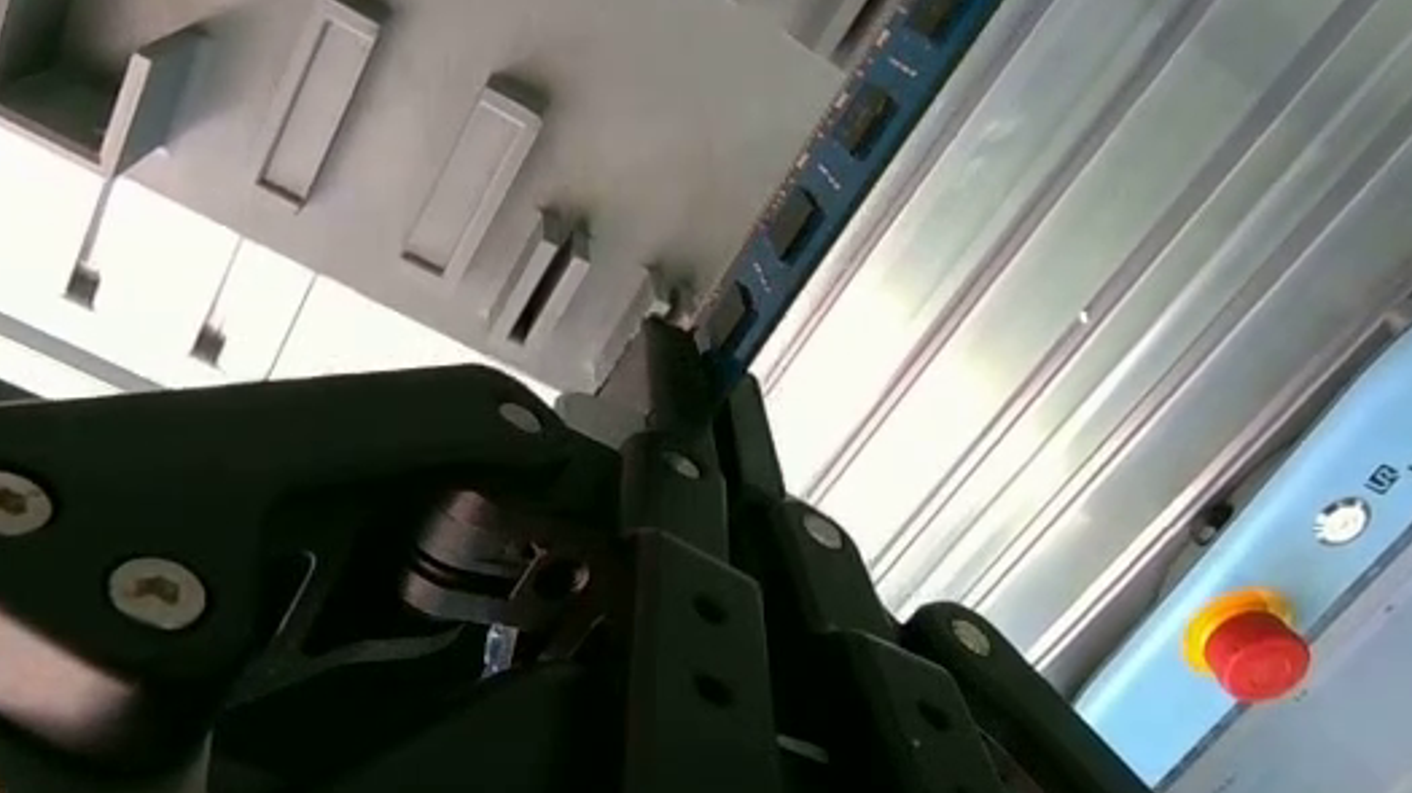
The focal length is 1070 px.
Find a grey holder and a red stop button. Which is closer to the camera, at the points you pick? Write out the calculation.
Grey holder: pixel (25, 81), depth ≈ 26.7 cm
Red stop button: pixel (1254, 657), depth ≈ 34.0 cm
Comparison: 26.7 < 34.0
Closer to the camera: grey holder
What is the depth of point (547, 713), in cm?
8.5
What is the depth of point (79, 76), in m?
0.282
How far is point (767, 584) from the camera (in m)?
0.123
